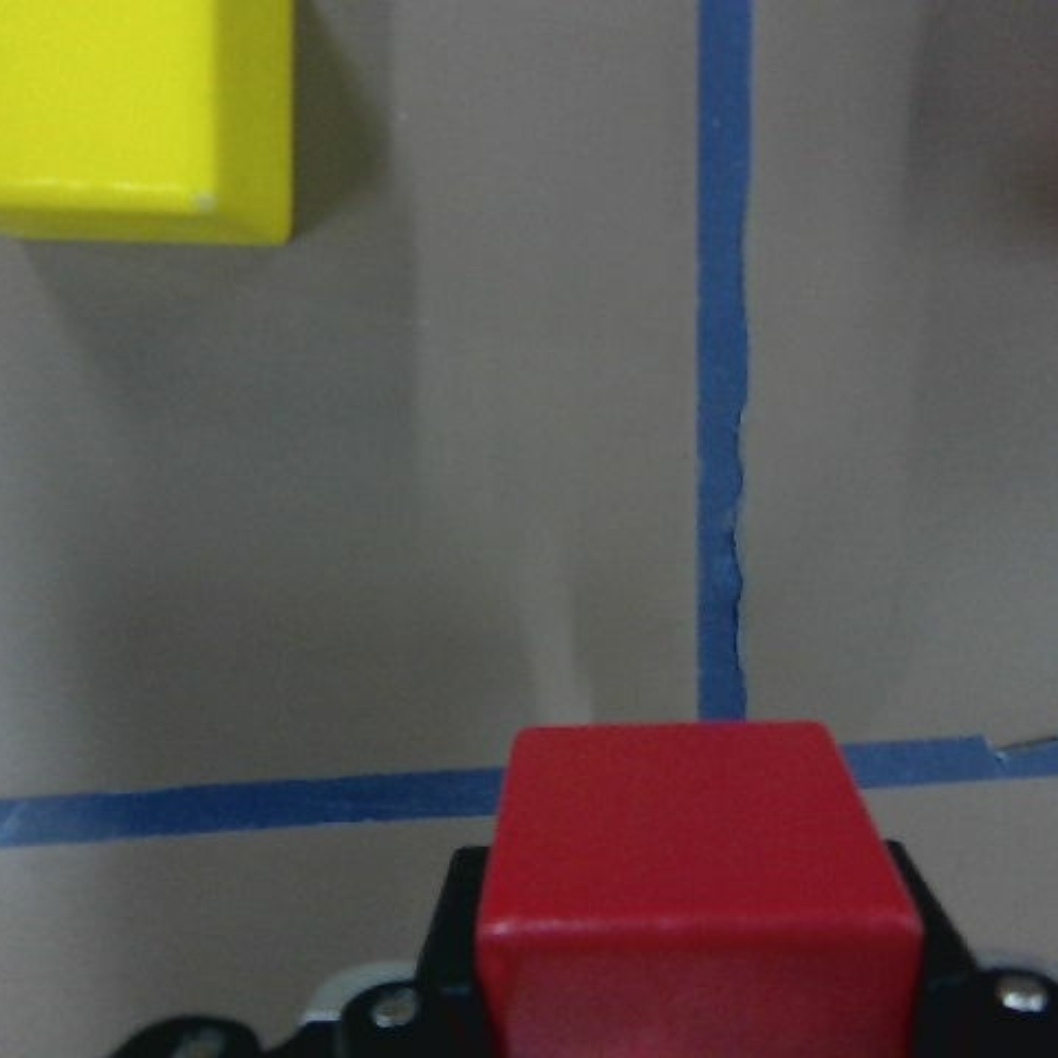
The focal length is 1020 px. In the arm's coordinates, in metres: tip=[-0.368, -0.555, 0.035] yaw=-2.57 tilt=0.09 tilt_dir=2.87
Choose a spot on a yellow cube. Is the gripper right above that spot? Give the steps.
Yellow cube: at (42, 120)
Where the gripper would land: (646, 794)
Offset right in the picture ~ -0.082 m
Offset up in the picture ~ 0.115 m
Picture right, in the arm's axes = (cos(yaw), sin(yaw)) = (cos(-2.57), sin(-2.57)) = (-0.841, -0.541)
Picture up, in the arm's axes = (-sin(yaw), cos(yaw)) = (0.541, -0.841)
Move = offset right * picture right + offset up * picture up = -0.082 * (-0.841, -0.541) + 0.115 * (0.541, -0.841) = (0.131, -0.052) m
Goal = tip + move = (-0.368, -0.555) + (0.131, -0.052) = (-0.237, -0.607) m
Length of the move = sqrt(0.131**2 + (-0.052)**2) = 0.141 m
Lined up (within 0.02 m)? 0.141 >= 0.02, so no
